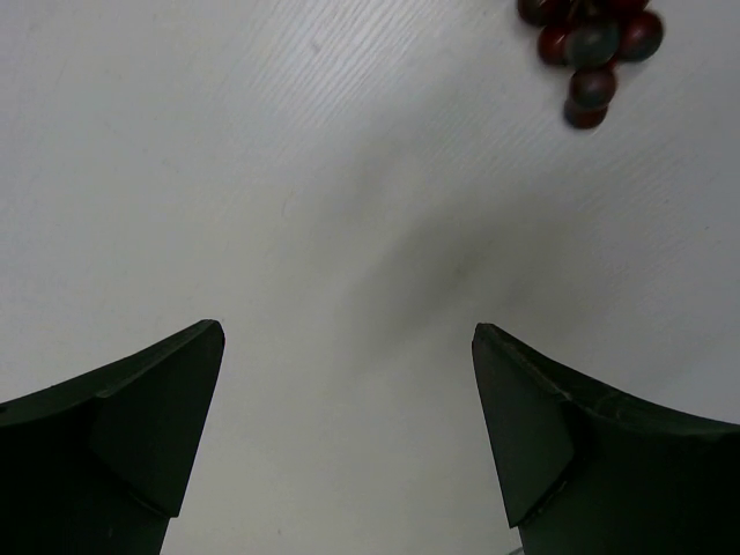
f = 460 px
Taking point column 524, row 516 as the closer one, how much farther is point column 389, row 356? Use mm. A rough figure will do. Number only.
207
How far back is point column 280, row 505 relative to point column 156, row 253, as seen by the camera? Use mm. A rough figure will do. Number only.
78
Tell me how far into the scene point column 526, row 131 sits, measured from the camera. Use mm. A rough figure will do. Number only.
237
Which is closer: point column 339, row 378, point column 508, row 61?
point column 508, row 61
